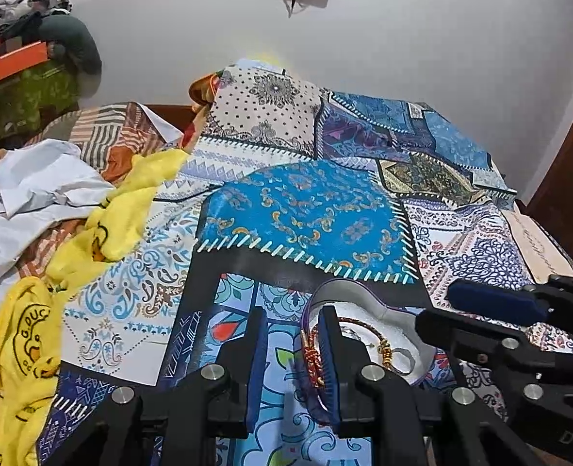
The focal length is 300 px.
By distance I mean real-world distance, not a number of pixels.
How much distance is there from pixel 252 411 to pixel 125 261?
211mm

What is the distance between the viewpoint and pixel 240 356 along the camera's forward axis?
88 millimetres

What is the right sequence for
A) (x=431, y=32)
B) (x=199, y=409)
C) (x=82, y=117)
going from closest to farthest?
(x=199, y=409) → (x=82, y=117) → (x=431, y=32)

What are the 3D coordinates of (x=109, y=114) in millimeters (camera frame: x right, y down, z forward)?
(-566, -381, 780)

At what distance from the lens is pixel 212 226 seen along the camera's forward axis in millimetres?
270

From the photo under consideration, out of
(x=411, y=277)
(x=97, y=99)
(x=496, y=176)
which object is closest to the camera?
(x=411, y=277)

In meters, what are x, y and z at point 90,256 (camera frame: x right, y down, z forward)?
(-0.270, 0.031, 0.345)

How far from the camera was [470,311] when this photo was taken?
133 mm

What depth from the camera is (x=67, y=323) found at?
204 millimetres

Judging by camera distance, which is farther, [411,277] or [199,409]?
[411,277]

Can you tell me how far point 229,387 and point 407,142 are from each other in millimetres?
736

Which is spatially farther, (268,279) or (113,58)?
(113,58)

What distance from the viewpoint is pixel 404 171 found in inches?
19.02

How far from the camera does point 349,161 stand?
490 mm

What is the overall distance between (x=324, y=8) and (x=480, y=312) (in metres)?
1.450

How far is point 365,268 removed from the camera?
10.99 inches

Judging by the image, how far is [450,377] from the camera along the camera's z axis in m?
0.175

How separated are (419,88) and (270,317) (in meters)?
1.592

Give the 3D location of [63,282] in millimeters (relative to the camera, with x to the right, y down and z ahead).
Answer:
(-308, 65, 323)

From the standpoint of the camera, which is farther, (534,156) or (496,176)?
(534,156)

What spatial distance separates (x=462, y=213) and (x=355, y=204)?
0.172 m

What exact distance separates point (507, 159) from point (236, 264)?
2.181 meters

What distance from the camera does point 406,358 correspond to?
0.608ft
